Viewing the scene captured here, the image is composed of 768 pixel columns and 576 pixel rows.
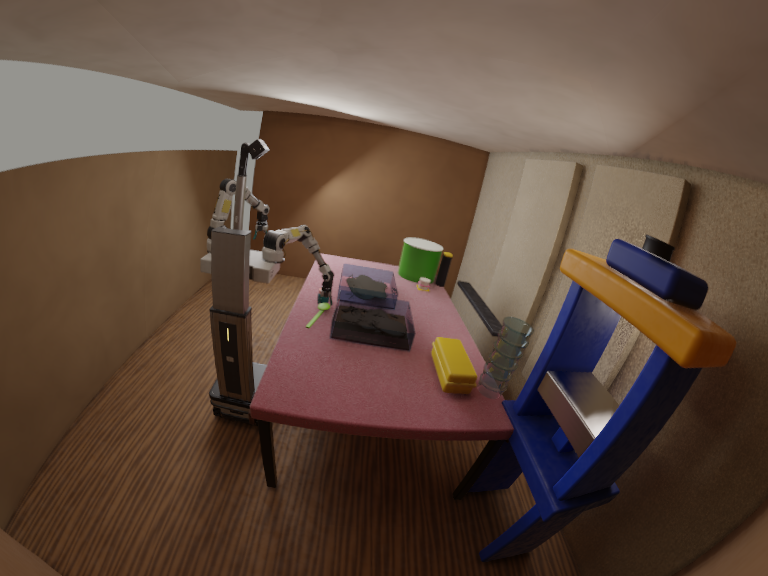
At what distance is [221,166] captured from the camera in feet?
10.741

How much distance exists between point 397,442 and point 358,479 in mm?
441

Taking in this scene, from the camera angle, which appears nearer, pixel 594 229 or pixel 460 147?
pixel 594 229

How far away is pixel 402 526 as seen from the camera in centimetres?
137.6

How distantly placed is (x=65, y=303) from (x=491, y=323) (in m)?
2.922

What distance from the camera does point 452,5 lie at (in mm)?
582

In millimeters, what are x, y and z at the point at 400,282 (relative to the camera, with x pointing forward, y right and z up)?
(2770, 150, 50)

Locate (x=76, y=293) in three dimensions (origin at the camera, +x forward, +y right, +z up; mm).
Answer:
(1299, -2065, -37)

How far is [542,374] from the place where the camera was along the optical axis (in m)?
1.238

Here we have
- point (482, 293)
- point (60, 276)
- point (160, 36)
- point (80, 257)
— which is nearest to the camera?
point (160, 36)

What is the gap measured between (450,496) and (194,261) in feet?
11.401

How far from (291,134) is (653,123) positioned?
3808 mm

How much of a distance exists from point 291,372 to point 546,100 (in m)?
1.814

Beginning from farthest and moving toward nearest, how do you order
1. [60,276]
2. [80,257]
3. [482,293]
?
[482,293] > [80,257] > [60,276]

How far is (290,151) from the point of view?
3.585m

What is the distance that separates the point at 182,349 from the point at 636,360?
11.171 feet

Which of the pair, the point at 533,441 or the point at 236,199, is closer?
the point at 533,441

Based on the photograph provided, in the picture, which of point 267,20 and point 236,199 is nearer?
point 267,20

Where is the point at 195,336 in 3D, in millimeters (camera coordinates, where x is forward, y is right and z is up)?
(2535, -1823, -469)

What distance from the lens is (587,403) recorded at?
3.349 feet

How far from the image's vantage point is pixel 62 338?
3.827 ft

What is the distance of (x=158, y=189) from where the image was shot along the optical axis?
2108mm

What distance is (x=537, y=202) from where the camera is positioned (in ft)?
7.824
